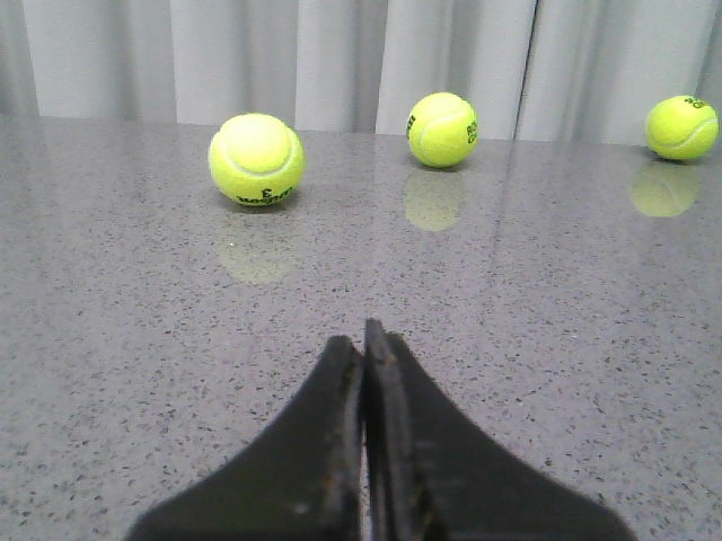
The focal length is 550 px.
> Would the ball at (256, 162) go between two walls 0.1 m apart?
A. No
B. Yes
B. Yes
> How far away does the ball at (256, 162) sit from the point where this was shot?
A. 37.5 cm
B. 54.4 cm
A. 37.5 cm
